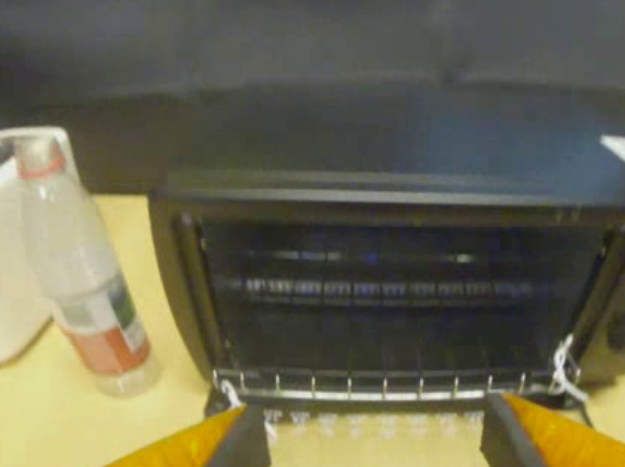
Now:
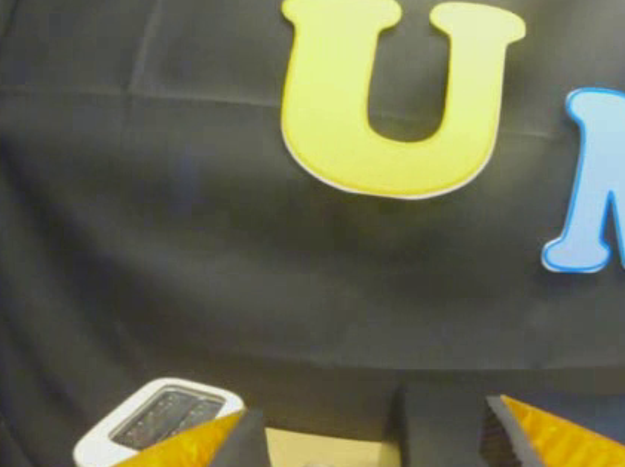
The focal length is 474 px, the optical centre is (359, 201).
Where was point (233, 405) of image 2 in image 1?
[53, 138]
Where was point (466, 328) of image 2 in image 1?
[345, 38]
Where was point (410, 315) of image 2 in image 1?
[271, 27]
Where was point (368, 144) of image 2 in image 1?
out of view
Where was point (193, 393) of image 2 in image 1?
[18, 138]
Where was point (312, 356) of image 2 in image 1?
[170, 97]
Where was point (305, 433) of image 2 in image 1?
hidden
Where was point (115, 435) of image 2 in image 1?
out of view
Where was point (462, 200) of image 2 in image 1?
out of view
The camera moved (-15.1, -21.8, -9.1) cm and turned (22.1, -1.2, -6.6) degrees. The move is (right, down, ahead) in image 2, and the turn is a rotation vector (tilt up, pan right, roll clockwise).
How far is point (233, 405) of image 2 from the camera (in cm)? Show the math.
Match in image 1: (53, 138)
Lens distortion: too large to triangulate
Estimated depth: about 50.9 cm
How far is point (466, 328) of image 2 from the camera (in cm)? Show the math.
Match in image 1: (345, 38)
Lens distortion: too large to triangulate
Estimated depth: about 66.8 cm
